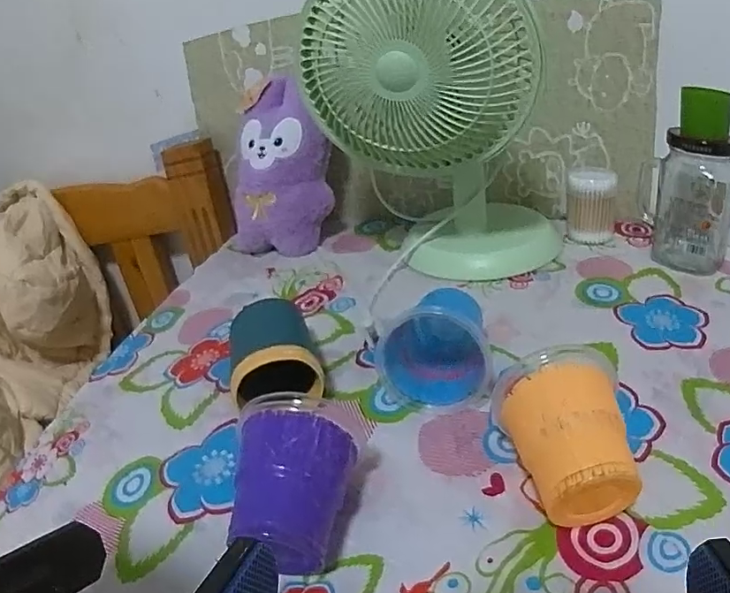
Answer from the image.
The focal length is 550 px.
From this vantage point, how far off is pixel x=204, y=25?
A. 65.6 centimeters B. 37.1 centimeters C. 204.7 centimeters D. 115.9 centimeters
A.
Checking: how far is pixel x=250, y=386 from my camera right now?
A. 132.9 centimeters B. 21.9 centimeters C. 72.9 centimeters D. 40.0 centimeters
D.
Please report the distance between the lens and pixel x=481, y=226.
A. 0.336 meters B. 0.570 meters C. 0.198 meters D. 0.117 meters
B.
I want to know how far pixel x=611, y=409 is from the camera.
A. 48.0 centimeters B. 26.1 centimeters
B.
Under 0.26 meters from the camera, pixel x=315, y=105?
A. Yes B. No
B.
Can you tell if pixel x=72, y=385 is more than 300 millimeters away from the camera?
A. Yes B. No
A.
